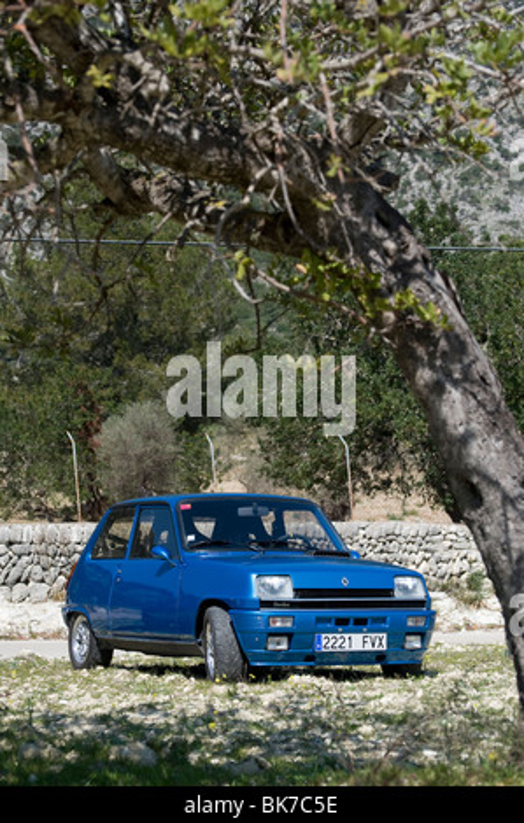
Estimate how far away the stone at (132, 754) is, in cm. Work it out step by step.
Edge pixels: (110, 748), (156, 756)
Actual size ≈ 22.9 cm
Size in pixels = √((156 − 110)² + (756 − 748)²) = 47 px
Focal length ≈ 2100 px
Depth = focal length × actual size ÷ size in pixels = 2100 × 22.9 ÷ 47 = 1023.2 cm
